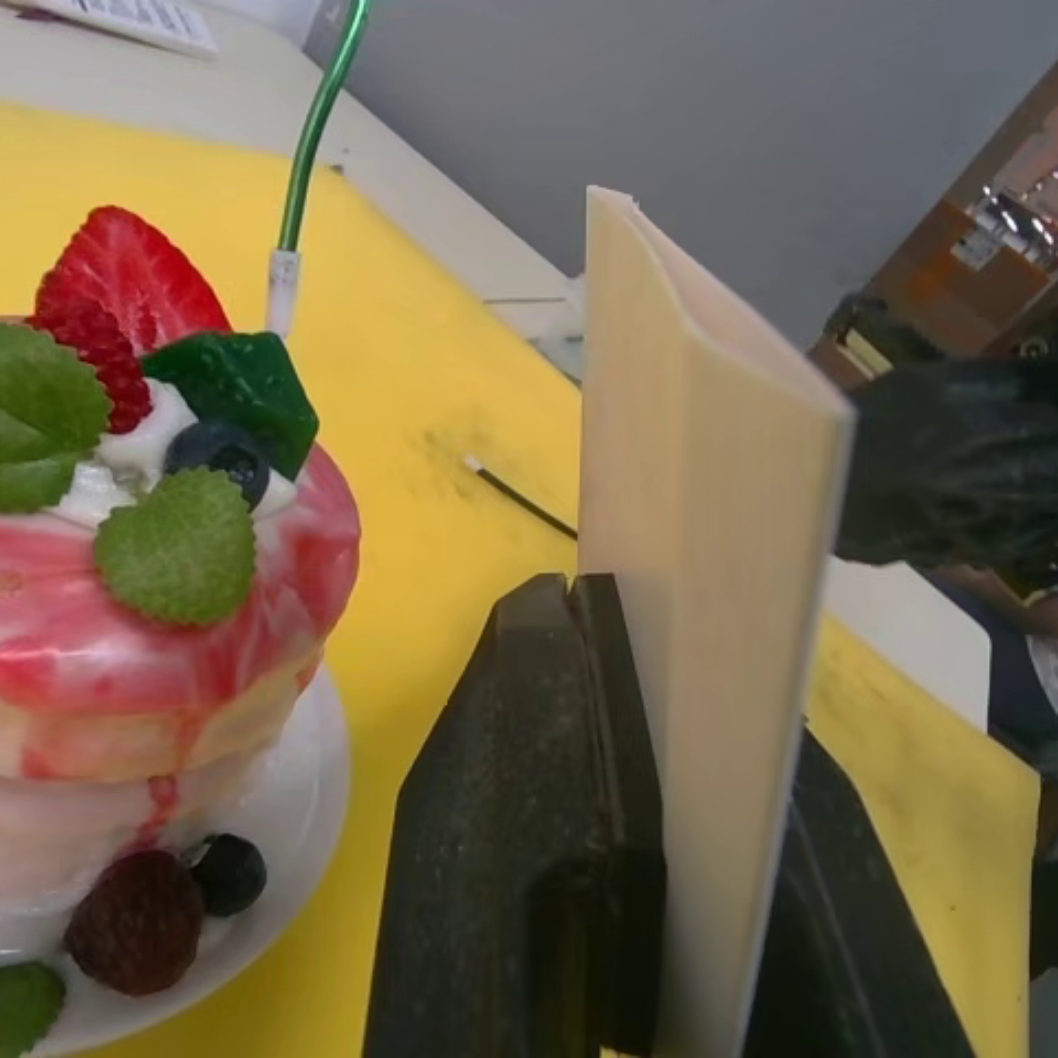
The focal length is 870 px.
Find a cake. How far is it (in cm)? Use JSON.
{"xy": [49, 717], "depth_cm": 10.9}
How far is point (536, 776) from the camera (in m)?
0.06
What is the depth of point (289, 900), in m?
0.16
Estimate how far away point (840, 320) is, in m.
0.20
